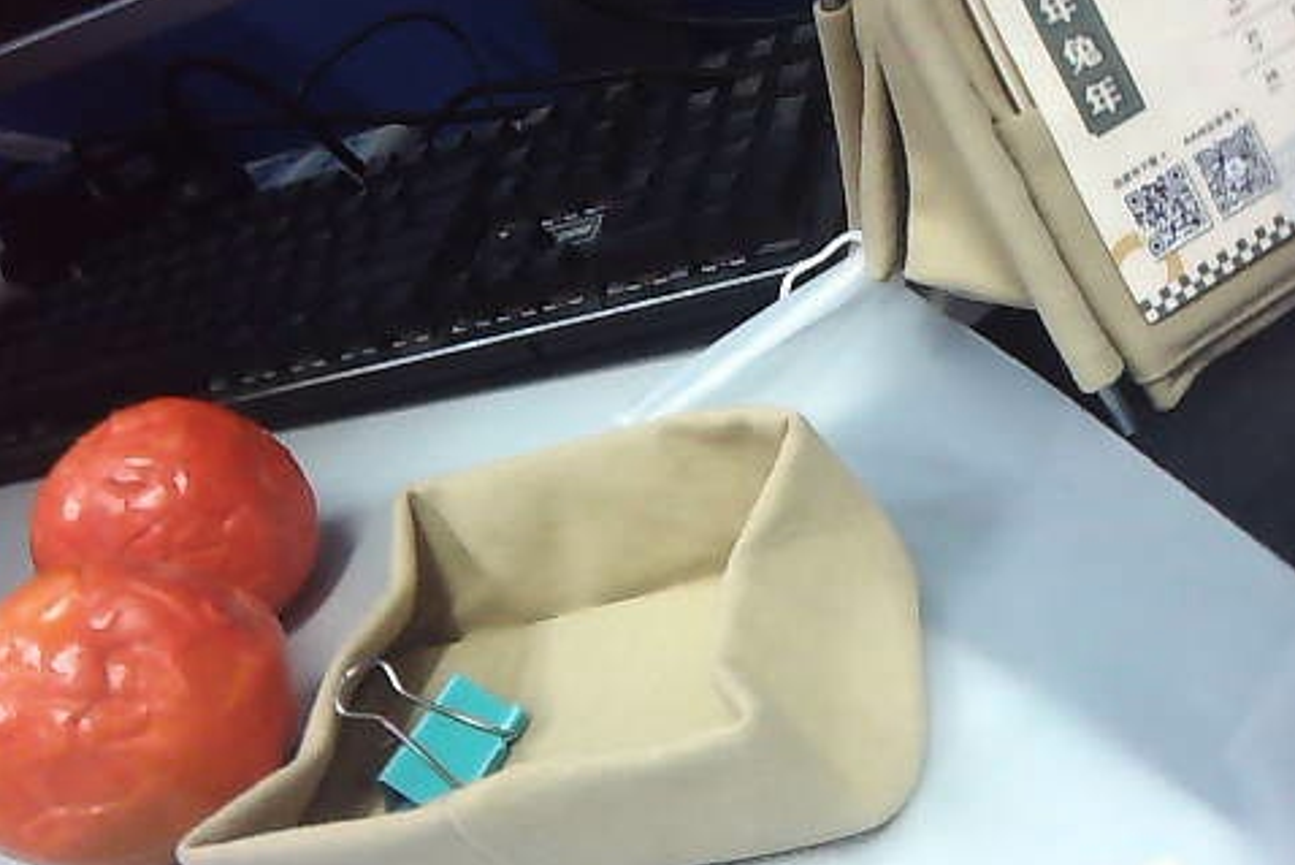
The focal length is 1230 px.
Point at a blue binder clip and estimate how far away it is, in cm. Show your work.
Position in the image: (464, 730)
Opposite edges: (388, 786), (444, 684)
Span in pixels = √((444 - 388)² + (786 - 684)²) = 116 px
Actual span ≈ 2.7 cm
Depth = focal length × actual span / span in pixels = 1230 × 2.7 / 116 = 28.6 cm
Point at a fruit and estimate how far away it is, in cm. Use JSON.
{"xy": [120, 695], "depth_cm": 27.4}
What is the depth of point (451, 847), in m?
0.229
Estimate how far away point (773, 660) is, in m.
0.249
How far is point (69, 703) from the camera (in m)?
0.272
